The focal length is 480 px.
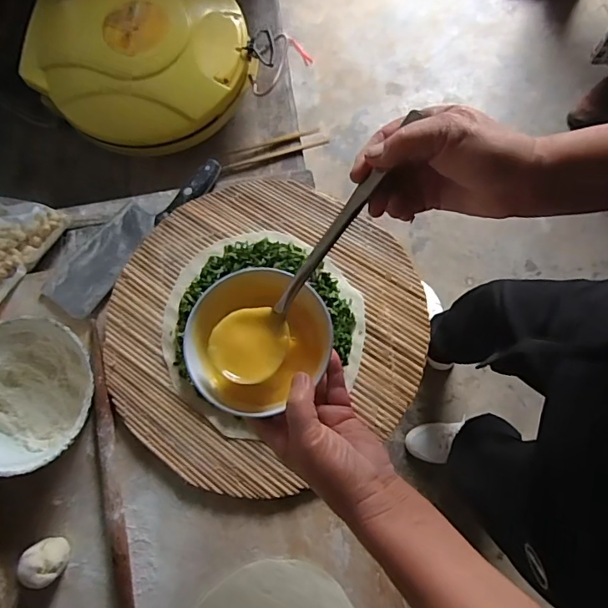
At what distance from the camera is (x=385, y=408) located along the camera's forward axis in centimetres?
56.5

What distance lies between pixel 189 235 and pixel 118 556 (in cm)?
39.0

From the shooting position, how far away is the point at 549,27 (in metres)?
1.394

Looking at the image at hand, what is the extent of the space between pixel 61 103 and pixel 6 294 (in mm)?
299

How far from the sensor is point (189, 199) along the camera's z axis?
2.170ft

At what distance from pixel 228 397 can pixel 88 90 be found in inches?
21.57

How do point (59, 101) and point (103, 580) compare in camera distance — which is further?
point (59, 101)

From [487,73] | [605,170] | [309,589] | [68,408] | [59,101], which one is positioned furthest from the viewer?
[487,73]

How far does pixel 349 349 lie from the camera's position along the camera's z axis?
22.62 inches

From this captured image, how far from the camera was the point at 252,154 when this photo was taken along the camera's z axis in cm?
78.9

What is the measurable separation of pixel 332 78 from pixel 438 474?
1.134m

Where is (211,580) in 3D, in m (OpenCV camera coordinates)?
(-0.105, 0.314, 0.542)

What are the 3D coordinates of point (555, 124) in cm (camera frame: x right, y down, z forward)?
(70.7, -50.3, 133.7)

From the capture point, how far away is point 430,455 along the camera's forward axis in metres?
1.134

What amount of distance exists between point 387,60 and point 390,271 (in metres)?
1.065

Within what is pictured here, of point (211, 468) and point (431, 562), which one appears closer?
point (431, 562)

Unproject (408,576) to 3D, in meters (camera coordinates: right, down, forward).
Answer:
(0.073, 0.189, 0.331)

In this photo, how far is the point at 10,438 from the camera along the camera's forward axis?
0.578 m

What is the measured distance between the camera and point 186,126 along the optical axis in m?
0.709

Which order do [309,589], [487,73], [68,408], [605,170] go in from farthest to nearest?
[487,73], [68,408], [309,589], [605,170]

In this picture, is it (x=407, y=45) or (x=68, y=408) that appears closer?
(x=68, y=408)

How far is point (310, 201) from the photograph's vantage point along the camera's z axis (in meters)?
0.632

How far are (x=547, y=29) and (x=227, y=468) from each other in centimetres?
151.8
